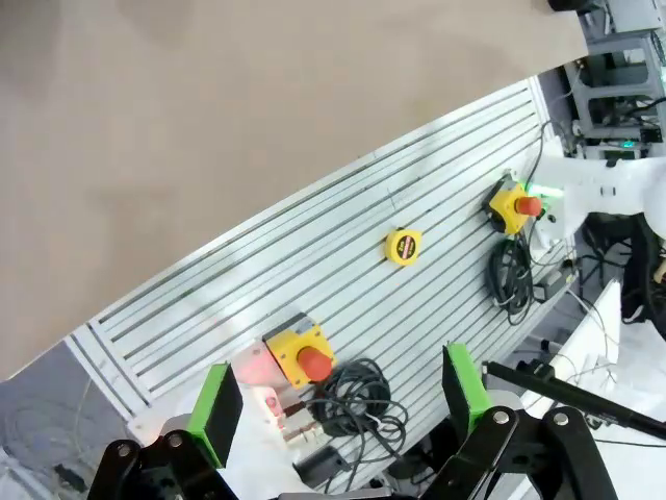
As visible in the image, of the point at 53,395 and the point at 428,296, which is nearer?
the point at 428,296

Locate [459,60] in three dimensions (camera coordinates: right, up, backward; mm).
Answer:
(179, 281, -477)

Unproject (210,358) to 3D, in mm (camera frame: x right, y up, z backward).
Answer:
(-185, -153, -528)

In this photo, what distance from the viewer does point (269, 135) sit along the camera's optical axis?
379mm

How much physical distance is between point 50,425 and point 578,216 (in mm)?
1849

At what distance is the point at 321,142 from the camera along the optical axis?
15.99 inches

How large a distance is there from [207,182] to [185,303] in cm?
21.8

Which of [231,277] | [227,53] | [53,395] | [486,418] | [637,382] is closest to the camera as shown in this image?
[486,418]

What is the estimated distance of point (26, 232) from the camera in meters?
0.280

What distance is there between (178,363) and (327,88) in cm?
42.5

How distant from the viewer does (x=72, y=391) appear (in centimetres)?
111.3

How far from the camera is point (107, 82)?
0.294 m

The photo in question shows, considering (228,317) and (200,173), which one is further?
(228,317)

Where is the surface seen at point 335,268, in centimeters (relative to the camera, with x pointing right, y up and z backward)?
(0.0, -2.0, -59.9)

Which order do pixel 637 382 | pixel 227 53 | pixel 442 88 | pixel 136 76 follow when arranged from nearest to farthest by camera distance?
pixel 136 76
pixel 227 53
pixel 442 88
pixel 637 382

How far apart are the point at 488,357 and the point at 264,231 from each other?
592 mm

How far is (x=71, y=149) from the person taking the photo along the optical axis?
290 mm

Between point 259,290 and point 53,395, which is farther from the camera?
point 53,395

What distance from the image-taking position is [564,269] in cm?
85.6

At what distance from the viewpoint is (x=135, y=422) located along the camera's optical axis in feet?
1.589

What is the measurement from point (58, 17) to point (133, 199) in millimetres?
220

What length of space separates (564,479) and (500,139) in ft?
2.524

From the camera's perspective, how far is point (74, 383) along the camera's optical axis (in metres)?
1.115
